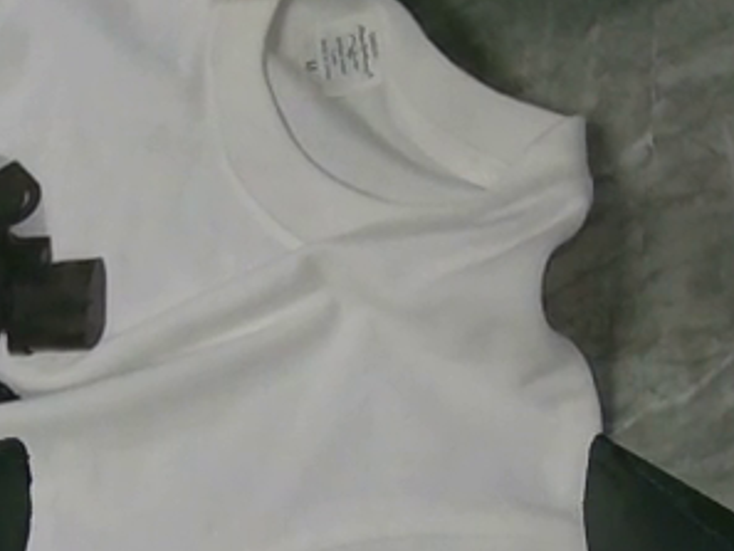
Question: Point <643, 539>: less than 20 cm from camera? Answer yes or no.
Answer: Yes

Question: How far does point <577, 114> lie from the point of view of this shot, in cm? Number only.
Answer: 30.0

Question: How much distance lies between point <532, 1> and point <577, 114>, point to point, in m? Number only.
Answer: 0.043

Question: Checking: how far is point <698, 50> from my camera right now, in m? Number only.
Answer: 0.292

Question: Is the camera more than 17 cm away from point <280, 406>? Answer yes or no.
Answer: Yes

